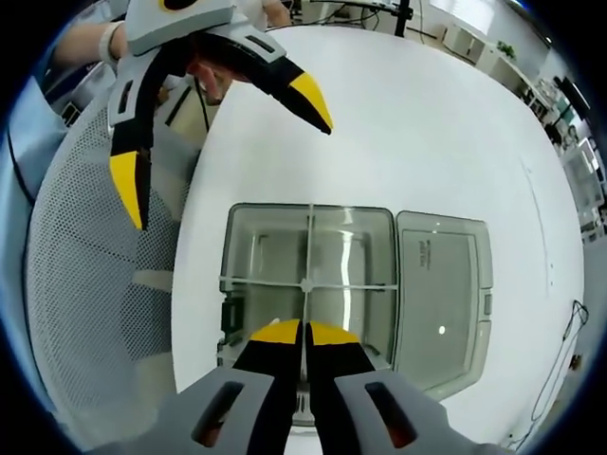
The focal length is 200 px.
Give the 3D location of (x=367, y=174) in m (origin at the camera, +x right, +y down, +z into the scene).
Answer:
(0.063, -0.058, 0.190)

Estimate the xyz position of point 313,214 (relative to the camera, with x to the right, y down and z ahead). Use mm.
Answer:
(6, -12, 142)

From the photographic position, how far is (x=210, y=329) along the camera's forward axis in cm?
15.4

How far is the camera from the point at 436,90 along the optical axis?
24.1cm

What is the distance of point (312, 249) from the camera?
171 millimetres

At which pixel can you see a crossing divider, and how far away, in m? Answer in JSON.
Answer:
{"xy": [351, 285], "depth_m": 0.160}

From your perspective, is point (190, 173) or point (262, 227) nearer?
point (262, 227)

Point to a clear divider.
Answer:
[308,242]

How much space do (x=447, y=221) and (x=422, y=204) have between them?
0.043 meters

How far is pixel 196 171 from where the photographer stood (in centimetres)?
20.2

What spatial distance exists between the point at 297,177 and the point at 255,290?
0.112m

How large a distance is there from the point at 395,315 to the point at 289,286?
0.087 metres

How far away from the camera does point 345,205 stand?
0.182 meters

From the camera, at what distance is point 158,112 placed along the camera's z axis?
1.198m

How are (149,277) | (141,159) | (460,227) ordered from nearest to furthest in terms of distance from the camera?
(141,159)
(460,227)
(149,277)

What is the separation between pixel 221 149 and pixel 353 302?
21.5 centimetres

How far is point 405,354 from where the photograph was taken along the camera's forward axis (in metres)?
0.117

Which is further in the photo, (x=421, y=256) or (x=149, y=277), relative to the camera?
(x=149, y=277)

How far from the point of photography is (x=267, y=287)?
0.164 meters
